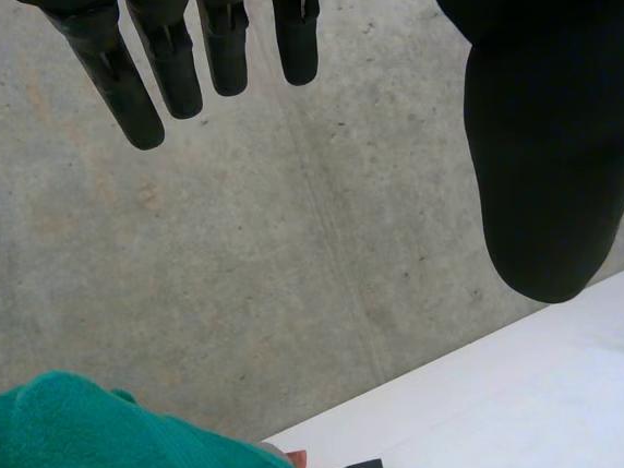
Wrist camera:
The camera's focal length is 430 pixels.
Say the depth of pixel (13, 325).
1. 0.350 m
2. 0.583 m

2. 0.583 m

pixel (466, 336) or pixel (218, 363) nearer to camera
1. pixel (466, 336)
2. pixel (218, 363)

2. pixel (218, 363)

please estimate depth for pixel (502, 294)
1. 0.271 m
2. 0.456 m
3. 0.767 m

3. 0.767 m

Determine whether pixel (367, 25) is positioned at a distance of less than 0.4 m from the camera.
1. No
2. Yes

1. No

how about pixel (266, 275), is it farther than 2 m from the camera
1. No
2. Yes

1. No

Depth estimate for pixel (229, 342), please.
1. 0.652 m
2. 1.019 m
3. 1.593 m
4. 2.492 m

1. 0.652 m

